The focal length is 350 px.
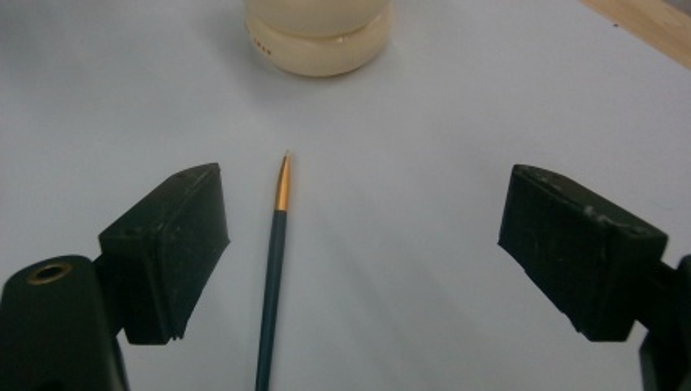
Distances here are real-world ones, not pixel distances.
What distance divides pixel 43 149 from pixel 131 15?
0.12 meters

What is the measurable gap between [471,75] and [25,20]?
1.094 feet

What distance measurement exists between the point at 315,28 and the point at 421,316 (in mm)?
169

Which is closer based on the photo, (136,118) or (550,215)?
(550,215)

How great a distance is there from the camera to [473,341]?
6.73 inches

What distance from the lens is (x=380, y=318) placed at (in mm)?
175

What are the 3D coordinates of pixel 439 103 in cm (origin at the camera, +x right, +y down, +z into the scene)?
(6.4, -6.3, 23.8)

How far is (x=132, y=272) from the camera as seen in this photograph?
0.07 metres

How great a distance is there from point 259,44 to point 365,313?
0.18 meters

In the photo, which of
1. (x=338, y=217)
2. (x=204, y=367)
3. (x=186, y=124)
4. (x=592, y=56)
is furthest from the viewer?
(x=592, y=56)

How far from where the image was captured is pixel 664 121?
23.6cm

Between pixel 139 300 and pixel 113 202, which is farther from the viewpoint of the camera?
pixel 113 202

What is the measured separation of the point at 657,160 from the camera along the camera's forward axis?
0.22 m

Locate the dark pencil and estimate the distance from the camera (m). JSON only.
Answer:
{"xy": [276, 269], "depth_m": 0.183}

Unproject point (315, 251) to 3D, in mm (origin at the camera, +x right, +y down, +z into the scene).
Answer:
(-15, 30, 190)

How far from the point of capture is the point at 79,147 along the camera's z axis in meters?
0.22

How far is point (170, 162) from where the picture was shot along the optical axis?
8.38 inches

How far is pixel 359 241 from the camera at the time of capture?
0.633ft
